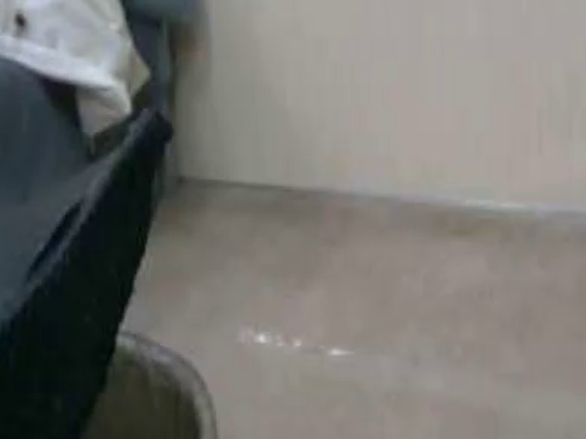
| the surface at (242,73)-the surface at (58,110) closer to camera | The surface at (58,110). |
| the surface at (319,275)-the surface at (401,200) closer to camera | The surface at (319,275). |
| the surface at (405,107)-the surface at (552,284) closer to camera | The surface at (552,284). |
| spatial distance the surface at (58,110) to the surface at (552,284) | 0.78 m. |
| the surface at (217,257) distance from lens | 1.26 m. |
